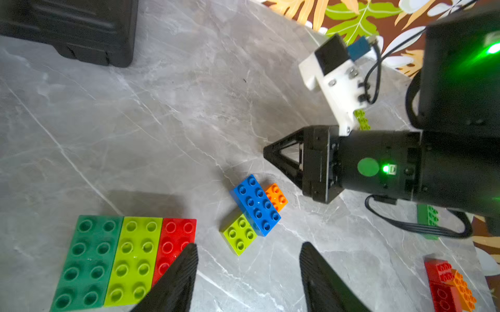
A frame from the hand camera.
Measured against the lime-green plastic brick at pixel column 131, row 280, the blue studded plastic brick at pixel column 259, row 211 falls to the right in the image.
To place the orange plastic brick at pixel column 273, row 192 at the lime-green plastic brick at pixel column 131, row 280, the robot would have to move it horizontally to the left in the image.
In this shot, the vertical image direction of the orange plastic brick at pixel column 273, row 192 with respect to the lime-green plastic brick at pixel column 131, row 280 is up.
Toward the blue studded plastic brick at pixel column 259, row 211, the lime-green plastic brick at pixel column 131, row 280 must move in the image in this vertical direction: up.
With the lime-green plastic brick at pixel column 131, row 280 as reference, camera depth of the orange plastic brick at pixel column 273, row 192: farther.
